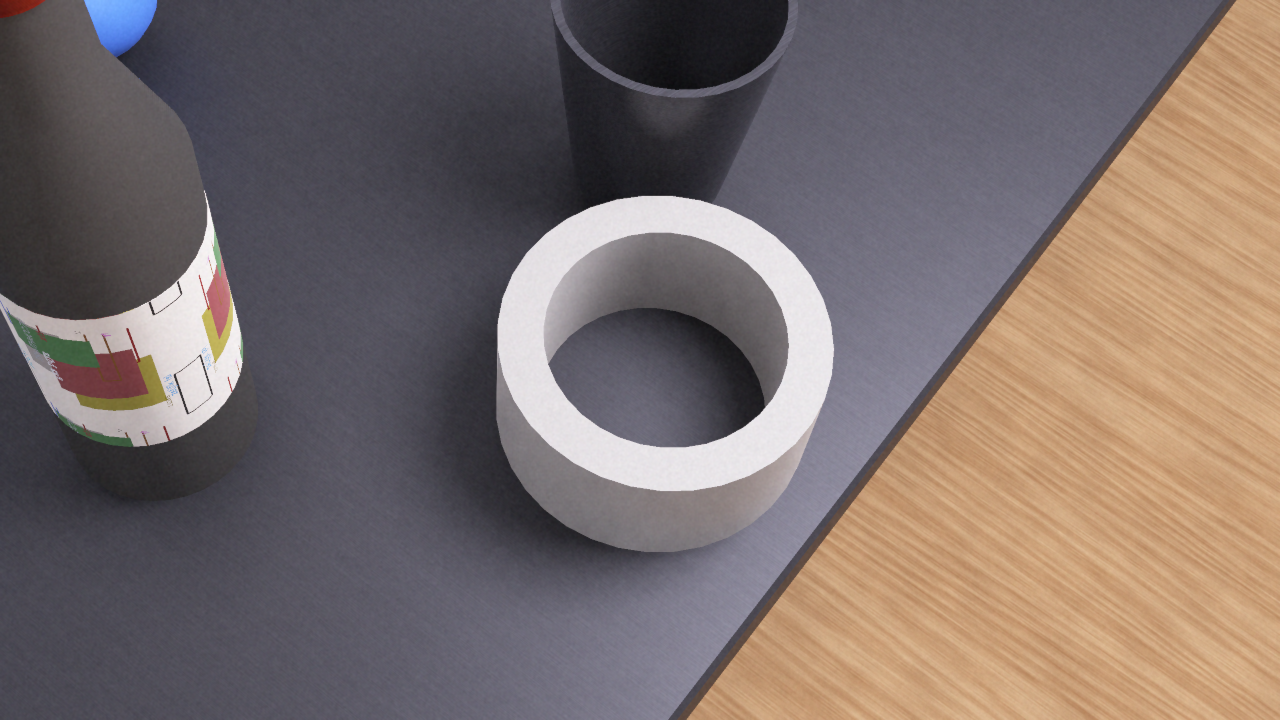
The cup at 661,123 appears at a camera distance of 51.8 centimeters.
The real-world distance between the cup at 661,123 and the spot at 641,162 is approximately 2.8 centimeters.
The image puts the spot at 120,51 at a depth of 58.4 centimeters.
